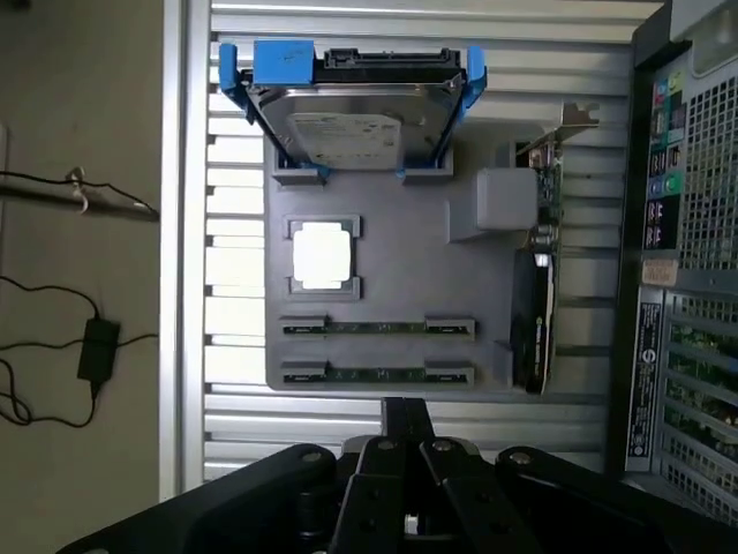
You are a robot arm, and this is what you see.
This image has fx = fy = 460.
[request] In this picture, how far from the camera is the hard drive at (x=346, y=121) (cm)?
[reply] 23.8
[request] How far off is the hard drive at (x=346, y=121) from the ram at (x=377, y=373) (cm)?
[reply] 19.4
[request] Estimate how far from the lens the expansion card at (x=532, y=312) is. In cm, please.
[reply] 28.3
